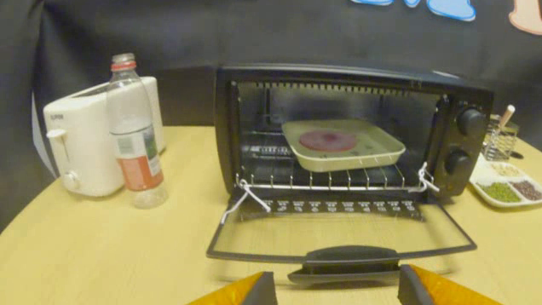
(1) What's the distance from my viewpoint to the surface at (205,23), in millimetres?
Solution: 592mm
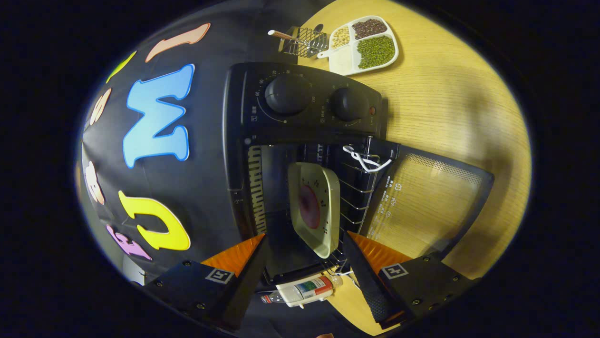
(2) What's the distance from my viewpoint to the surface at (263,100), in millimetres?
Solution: 111mm
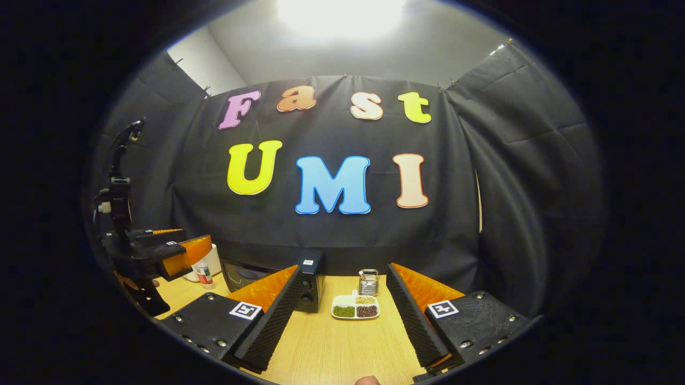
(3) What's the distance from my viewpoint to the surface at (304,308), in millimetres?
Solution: 425mm
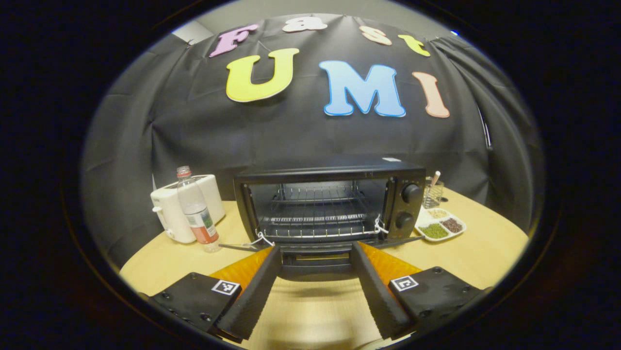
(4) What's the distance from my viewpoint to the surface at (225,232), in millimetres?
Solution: 401mm
